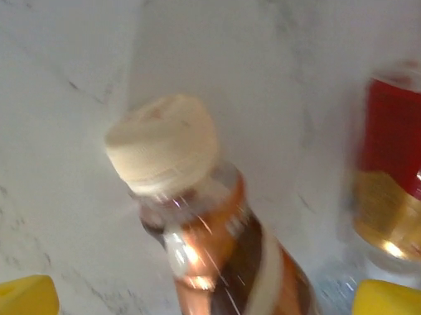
- How far vertically does the red-labelled bottle located at column 404, row 160 sit from the gripper's forward line, in the gripper's own frame in m?
- up 0.013 m
- Looking at this frame, how far are the fingertips from the brown bottle located at column 244, row 282?
1. 0.076 m 2. 0.028 m 3. 0.017 m 4. 0.046 m
- 3
- How far forward must the end effector still travel before its fingertips draw level with the red-labelled bottle located at column 404, row 160?
1. 0.069 m 2. 0.115 m
- 1
- Give me the side offset to the red-labelled bottle located at column 404, row 160, measured from the fingertips.
1. left 0.091 m 2. right 0.091 m
- 2
